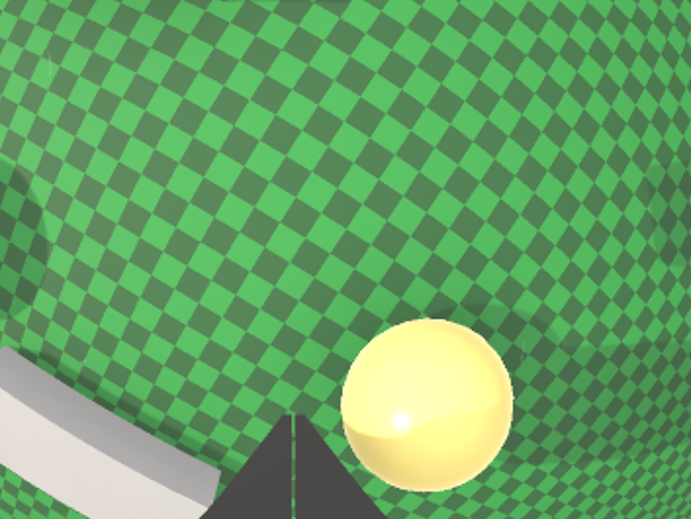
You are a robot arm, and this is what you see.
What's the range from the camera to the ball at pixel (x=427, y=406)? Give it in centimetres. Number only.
11.2

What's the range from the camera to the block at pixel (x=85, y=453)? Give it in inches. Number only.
5.4

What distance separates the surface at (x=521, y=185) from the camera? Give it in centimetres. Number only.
15.4

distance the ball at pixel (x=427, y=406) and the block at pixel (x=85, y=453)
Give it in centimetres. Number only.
12.8

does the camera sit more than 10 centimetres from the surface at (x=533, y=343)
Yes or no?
Yes.

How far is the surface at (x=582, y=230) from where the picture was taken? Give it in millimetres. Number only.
160

